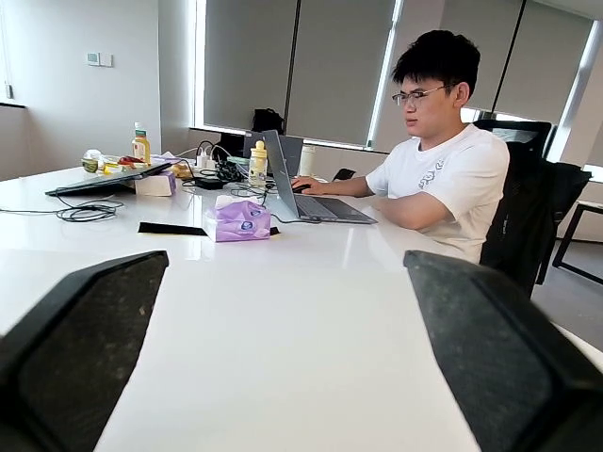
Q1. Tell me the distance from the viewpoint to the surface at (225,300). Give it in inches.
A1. 14.4 inches.

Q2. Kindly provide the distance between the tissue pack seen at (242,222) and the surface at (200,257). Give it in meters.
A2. 0.118 meters.

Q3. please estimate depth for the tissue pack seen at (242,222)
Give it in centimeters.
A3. 56.3 centimeters.

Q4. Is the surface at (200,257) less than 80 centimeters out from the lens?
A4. Yes.

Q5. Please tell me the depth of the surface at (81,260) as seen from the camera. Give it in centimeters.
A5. 41.7 centimeters.

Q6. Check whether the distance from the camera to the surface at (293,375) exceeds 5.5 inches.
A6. Yes.

